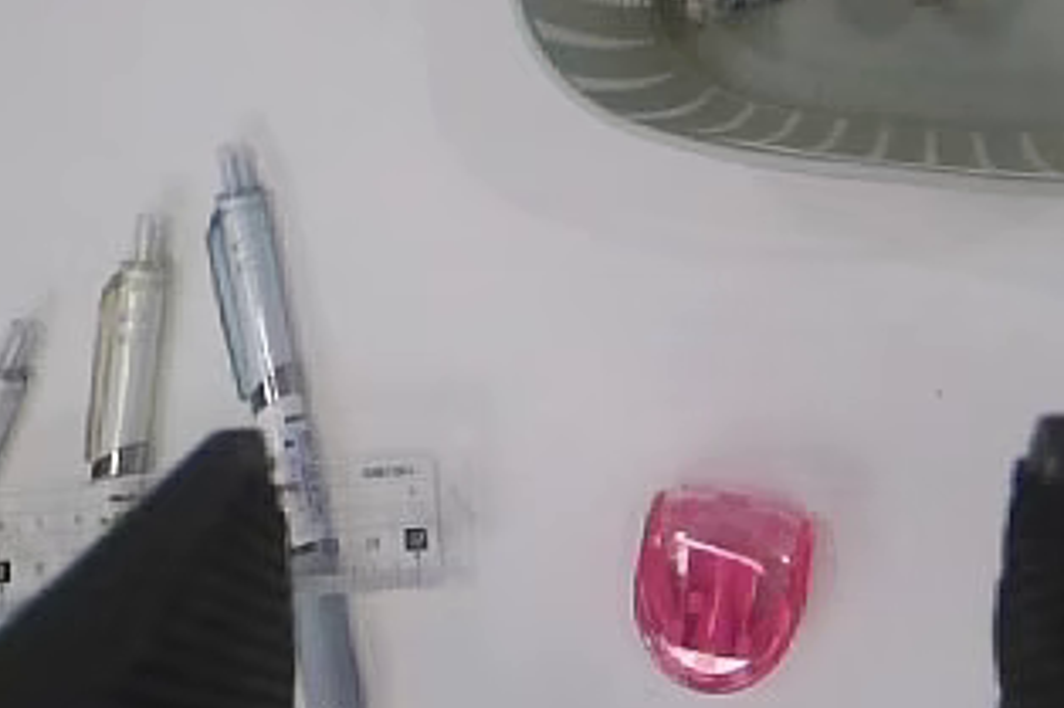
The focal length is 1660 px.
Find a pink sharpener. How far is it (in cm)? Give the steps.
Location: (723, 567)
Edge pixels: (704, 689), (737, 491)
Span in pixels = sqrt((737 - 704)^2 + (689 - 491)^2) = 201 px
Physical span ≈ 4.1 cm
Depth = focal length * physical span / span in pixels = 1660 * 4.1 / 201 = 33.9 cm
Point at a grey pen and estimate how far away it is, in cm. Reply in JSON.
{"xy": [242, 235], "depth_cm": 39.2}
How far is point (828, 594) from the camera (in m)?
0.371
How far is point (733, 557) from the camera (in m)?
0.358
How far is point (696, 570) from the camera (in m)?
0.360
